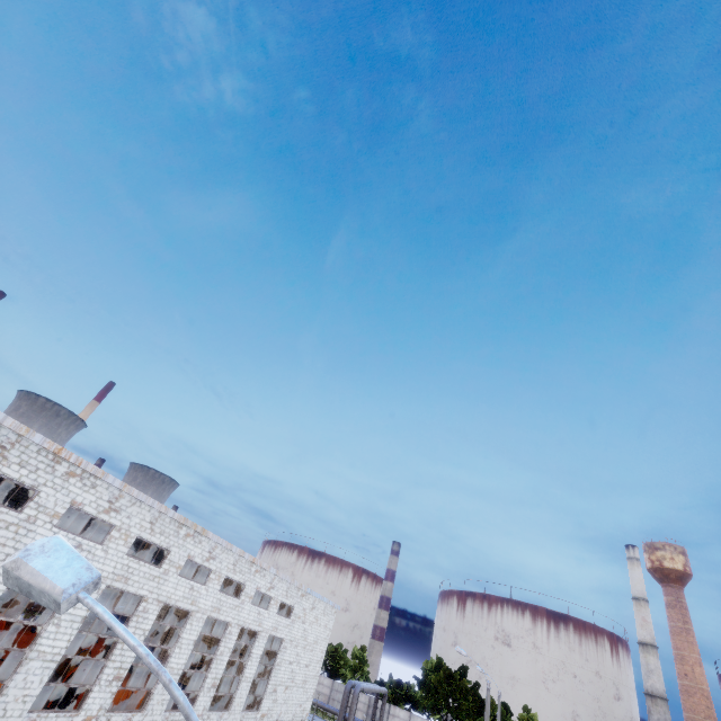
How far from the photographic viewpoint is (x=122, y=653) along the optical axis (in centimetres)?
1994

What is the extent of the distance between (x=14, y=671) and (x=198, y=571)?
27.8m

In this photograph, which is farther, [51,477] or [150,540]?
[150,540]

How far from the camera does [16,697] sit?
1578 cm

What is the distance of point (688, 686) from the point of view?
2470 inches

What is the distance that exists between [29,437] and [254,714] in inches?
1176

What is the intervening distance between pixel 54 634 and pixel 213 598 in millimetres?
10415

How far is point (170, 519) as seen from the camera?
22.6 meters

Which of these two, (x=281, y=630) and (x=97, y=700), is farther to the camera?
(x=281, y=630)

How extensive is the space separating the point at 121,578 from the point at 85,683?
816 centimetres

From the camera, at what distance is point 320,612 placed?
3944cm

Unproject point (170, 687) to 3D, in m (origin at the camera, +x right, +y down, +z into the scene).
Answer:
(-1.59, 2.75, 3.03)

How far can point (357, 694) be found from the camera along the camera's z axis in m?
37.8

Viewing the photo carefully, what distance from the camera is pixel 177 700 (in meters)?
3.00

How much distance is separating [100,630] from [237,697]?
57.4ft

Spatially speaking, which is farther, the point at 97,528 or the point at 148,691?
the point at 97,528

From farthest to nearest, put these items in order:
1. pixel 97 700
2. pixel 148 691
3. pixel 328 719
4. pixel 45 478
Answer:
pixel 328 719, pixel 148 691, pixel 97 700, pixel 45 478

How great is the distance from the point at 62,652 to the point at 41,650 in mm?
1126

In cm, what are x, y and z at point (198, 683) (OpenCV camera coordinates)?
(-1157, 2310, 2580)

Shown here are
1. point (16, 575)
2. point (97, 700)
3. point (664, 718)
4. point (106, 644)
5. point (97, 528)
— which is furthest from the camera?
point (664, 718)

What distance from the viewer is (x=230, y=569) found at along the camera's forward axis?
2728 cm

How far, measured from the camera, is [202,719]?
24.9 m

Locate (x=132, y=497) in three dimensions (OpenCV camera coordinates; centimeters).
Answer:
(-1292, 775, 2042)
